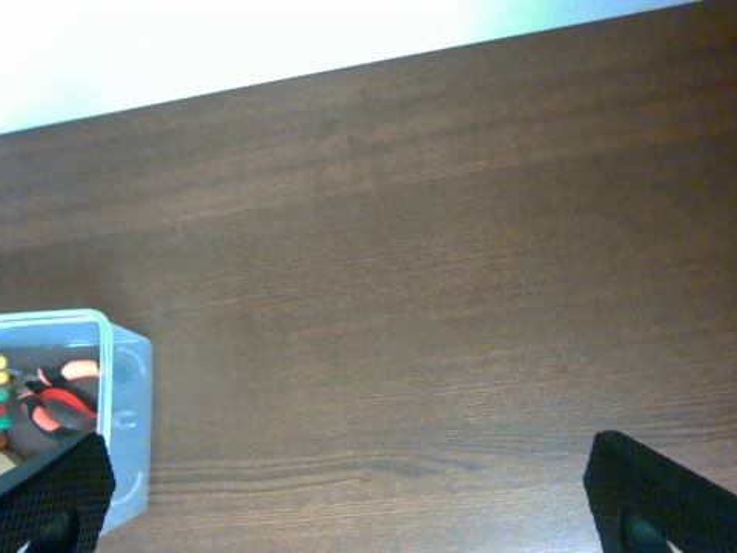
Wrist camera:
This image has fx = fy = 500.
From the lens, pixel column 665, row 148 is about 50 cm away.
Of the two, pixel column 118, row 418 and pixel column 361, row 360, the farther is pixel column 361, row 360.
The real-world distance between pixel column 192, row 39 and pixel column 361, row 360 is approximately 35 cm.
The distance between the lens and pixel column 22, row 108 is 53 cm.
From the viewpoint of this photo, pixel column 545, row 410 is 44 cm away.
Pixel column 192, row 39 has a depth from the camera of 48 cm.
